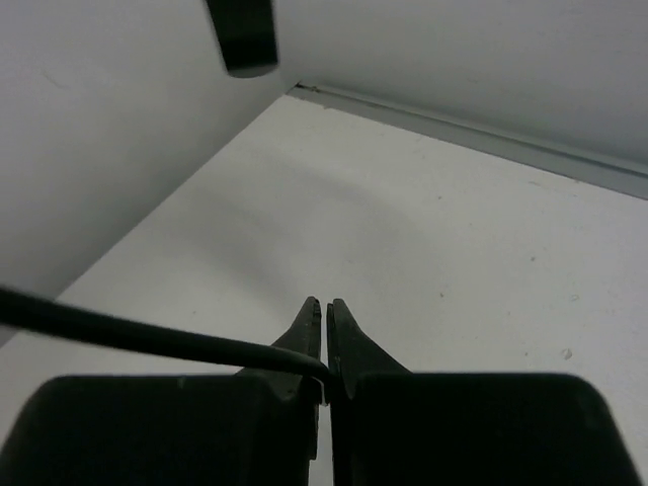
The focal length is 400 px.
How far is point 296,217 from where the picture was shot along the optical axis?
431mm

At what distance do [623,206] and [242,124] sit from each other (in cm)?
55.2

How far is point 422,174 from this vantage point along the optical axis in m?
0.419

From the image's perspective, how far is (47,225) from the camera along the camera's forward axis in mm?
519

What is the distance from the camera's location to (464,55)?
0.438 metres

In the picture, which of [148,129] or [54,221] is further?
[148,129]

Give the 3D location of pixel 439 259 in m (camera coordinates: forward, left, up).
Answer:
(0.353, -0.098, -0.012)

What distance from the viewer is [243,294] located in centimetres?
39.0

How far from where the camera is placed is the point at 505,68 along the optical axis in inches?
16.38

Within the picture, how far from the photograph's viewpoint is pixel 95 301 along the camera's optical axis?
0.439m

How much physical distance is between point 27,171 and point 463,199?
1.669ft

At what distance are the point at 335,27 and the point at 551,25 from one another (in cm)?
27.9

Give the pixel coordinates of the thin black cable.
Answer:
[152,336]

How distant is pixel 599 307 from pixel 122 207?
0.592 meters

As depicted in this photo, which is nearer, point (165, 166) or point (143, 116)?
point (143, 116)

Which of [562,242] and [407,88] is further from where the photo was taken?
[407,88]

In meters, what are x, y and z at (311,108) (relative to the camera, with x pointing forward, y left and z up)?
(0.548, 0.024, 0.189)

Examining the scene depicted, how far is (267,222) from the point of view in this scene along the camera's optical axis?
43.9 cm
